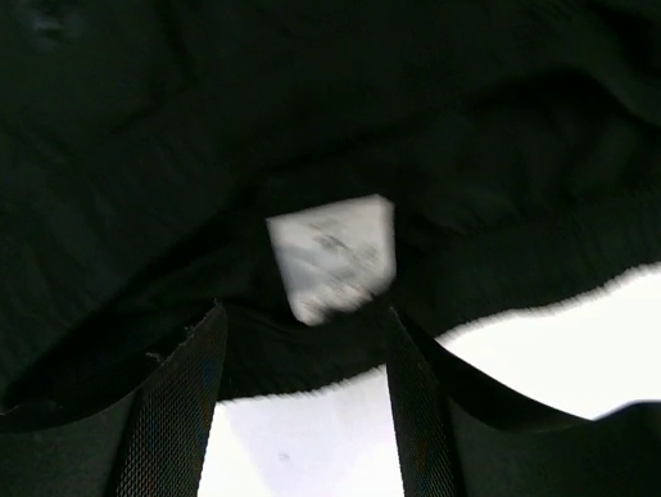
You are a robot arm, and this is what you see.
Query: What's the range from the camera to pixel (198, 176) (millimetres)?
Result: Depth: 160 millimetres.
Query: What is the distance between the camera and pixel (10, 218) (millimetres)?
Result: Pixel (10, 218) sits about 174 millimetres away.
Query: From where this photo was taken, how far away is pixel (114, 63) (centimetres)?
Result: The depth is 15.5 centimetres.
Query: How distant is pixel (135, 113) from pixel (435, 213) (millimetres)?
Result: Looks like 104 millimetres.
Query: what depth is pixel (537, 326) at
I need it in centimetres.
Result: The depth is 20.6 centimetres.
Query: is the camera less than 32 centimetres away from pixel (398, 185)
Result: Yes
